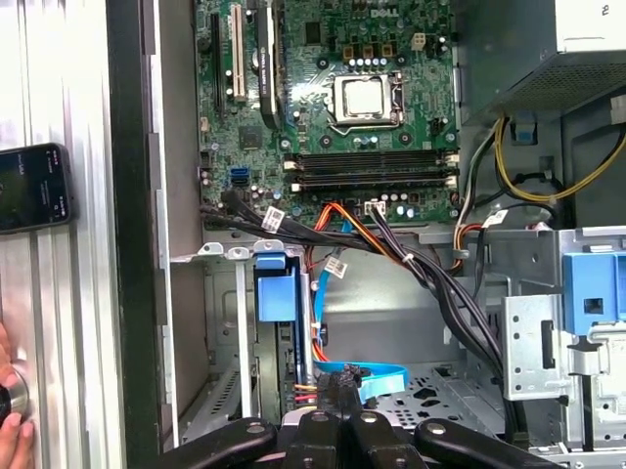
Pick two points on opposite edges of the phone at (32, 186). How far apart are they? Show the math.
Physical size ≈ 7.9 cm
Edges: (27, 147), (39, 228)
Size in the image = √((39 - 27)² + (228 - 147)²) = 82 px
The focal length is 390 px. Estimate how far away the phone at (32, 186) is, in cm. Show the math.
Depth = focal length × physical size / size in the image = 390 × 7.9 / 82 = 37.6 cm
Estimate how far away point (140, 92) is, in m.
0.21
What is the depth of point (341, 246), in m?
0.32
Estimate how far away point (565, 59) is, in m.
0.24
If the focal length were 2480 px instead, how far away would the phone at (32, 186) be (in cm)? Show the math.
Depth = focal length × physical size / size in the image = 2480 × 7.9 / 82 = 238.9 cm
